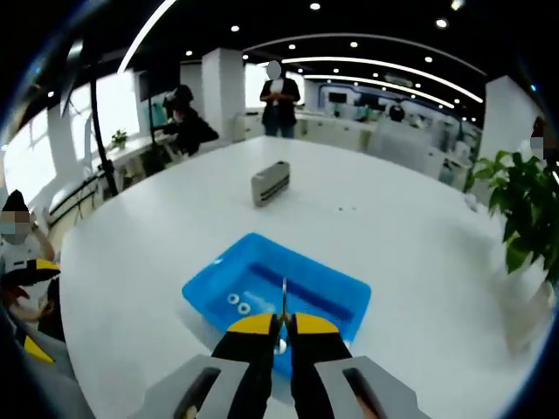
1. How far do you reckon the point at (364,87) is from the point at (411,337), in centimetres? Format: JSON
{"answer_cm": 579.2}
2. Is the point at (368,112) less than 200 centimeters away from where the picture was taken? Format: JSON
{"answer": false}
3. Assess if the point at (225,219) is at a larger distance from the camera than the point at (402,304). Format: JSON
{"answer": true}
